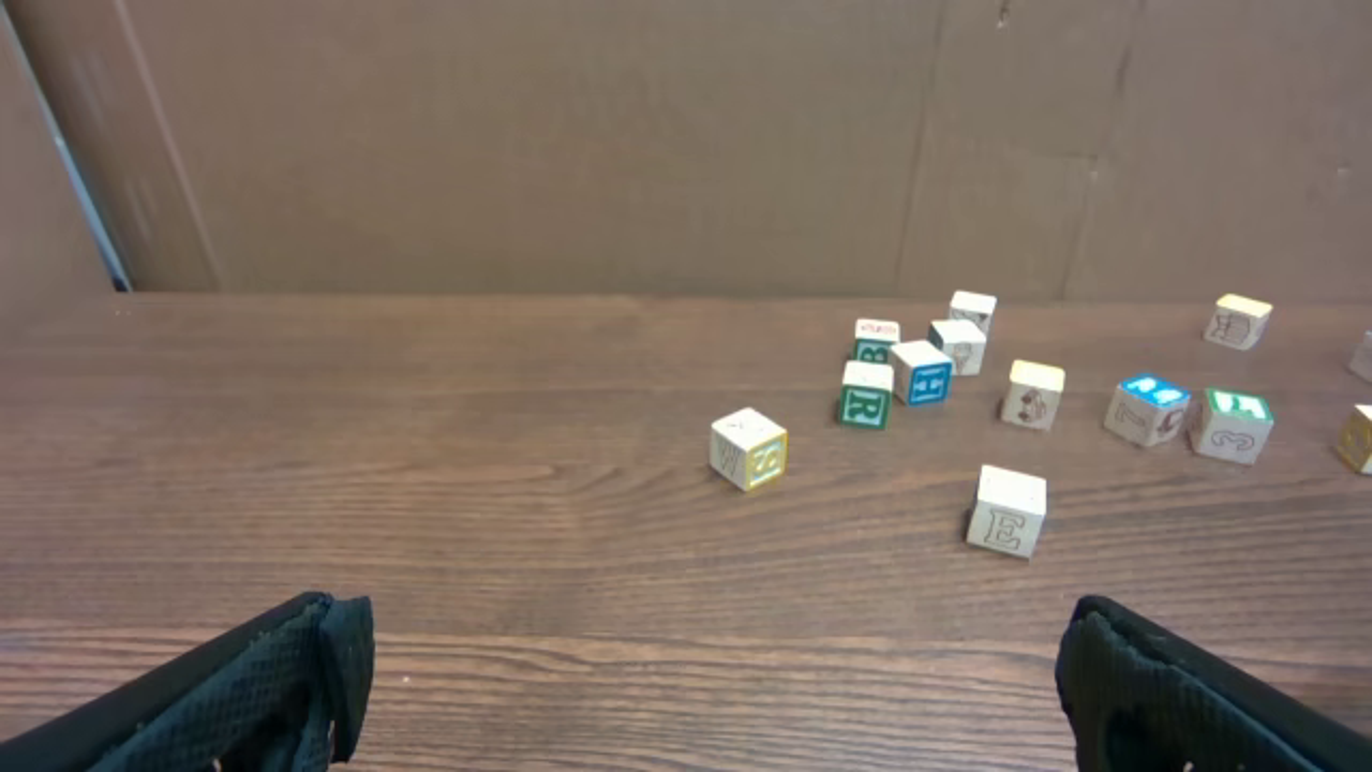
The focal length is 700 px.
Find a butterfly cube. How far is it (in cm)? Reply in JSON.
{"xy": [1145, 417], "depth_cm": 41.3}
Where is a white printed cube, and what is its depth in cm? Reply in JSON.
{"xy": [1012, 494], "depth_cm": 33.7}
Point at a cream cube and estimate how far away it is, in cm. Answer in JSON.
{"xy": [1036, 378], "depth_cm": 43.2}
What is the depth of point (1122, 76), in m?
0.529
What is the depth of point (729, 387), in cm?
48.6
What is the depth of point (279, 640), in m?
0.080
